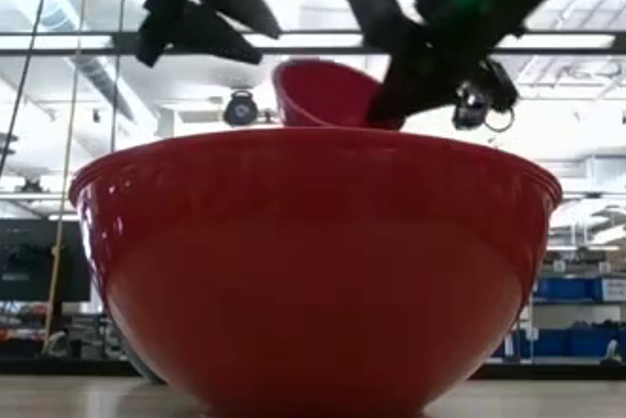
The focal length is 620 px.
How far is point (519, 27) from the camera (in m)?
0.46
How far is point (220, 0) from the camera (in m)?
0.48
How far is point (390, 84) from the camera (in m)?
0.52
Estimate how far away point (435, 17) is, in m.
0.47
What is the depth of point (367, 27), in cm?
43.4
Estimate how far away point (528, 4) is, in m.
0.45
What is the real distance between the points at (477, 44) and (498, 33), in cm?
1.6
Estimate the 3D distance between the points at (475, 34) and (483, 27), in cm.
0.7
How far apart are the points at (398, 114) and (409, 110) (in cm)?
1.1
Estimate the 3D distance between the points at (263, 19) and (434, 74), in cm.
14.8
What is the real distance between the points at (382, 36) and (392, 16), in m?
0.01
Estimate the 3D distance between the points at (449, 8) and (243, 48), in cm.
18.3
